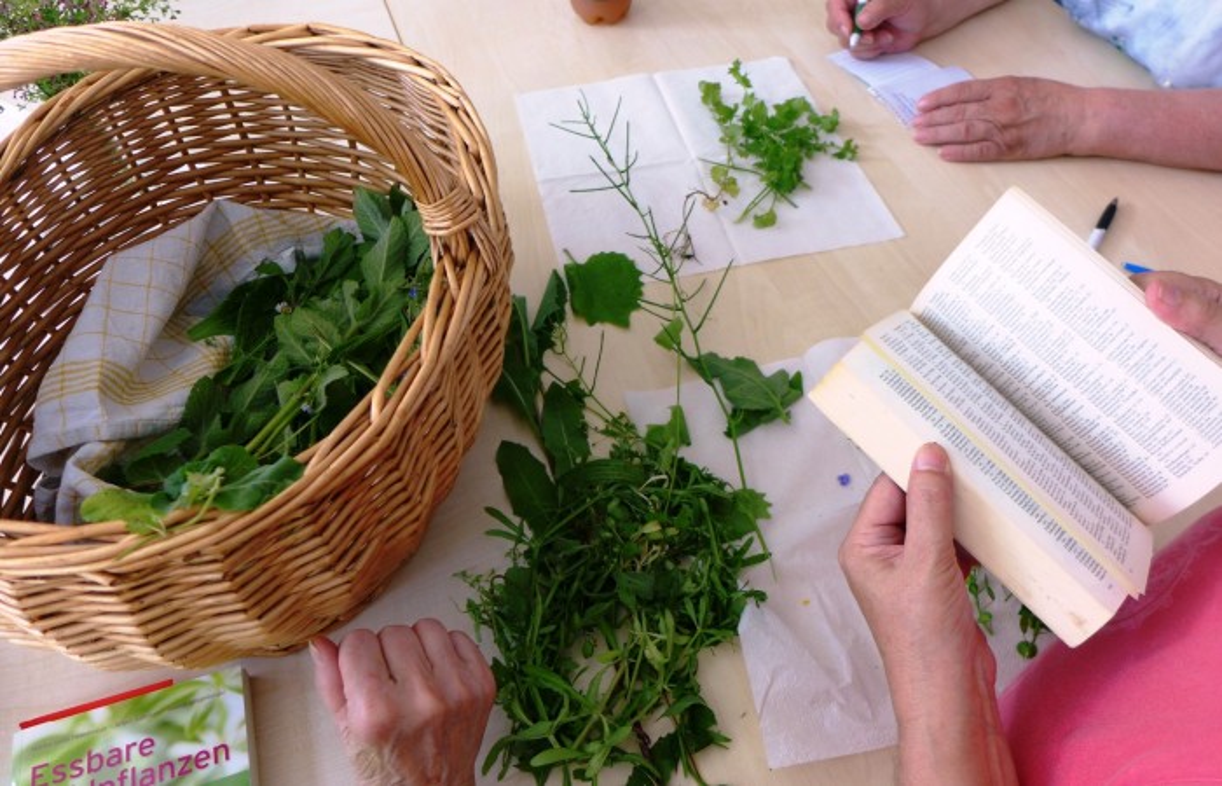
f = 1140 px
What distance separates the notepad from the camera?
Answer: 106.2 centimetres.
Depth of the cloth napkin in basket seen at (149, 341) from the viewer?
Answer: 78.3 centimetres.
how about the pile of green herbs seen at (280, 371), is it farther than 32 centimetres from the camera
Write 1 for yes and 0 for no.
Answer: 1
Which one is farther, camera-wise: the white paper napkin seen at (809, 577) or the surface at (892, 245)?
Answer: The surface at (892, 245).
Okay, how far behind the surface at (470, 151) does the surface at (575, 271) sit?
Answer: 16.7 centimetres.
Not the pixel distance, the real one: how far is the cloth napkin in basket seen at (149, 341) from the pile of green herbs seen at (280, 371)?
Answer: 11.4 centimetres.
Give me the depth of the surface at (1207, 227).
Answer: 95.0 centimetres.
